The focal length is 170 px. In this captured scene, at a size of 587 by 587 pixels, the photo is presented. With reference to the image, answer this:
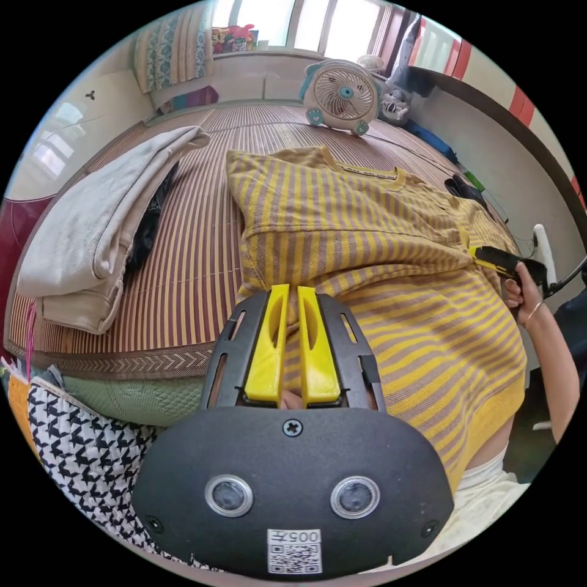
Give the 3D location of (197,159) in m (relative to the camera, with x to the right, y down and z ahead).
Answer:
(-0.235, -0.327, 0.290)

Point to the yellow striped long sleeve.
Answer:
[367, 244]

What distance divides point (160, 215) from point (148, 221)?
0.04 metres

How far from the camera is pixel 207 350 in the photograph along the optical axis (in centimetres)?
16.4

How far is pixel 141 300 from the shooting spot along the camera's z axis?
17.2 cm

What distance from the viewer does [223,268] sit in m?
0.20

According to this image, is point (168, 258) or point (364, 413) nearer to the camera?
point (364, 413)

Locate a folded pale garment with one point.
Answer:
(92, 232)

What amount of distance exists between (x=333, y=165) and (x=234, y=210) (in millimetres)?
235

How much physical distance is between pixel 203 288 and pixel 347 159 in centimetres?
44.3

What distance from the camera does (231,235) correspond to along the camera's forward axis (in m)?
0.21

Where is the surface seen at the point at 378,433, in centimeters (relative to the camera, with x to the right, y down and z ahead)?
(2.8, 4.6, 4.3)

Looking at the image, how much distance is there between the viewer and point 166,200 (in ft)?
0.77

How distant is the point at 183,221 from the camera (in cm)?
21.7

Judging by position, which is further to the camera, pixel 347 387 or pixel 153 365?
pixel 153 365

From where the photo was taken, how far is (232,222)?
221 mm

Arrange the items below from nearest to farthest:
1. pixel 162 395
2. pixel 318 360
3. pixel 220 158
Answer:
1. pixel 318 360
2. pixel 162 395
3. pixel 220 158

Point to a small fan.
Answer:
[339, 95]

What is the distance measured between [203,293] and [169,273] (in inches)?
2.44

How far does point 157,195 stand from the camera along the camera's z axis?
0.19 metres
